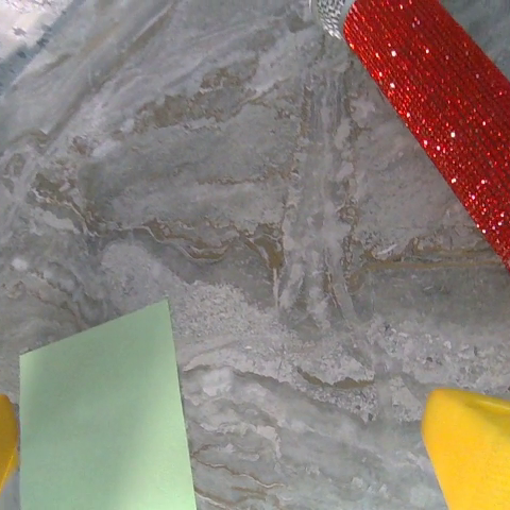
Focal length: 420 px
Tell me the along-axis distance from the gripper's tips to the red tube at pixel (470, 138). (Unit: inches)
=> Approx. 3.6 inches.
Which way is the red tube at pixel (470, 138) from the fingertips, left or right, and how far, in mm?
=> Maybe 96 millimetres right.
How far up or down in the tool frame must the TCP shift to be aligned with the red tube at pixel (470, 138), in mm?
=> Shift 45 millimetres up.
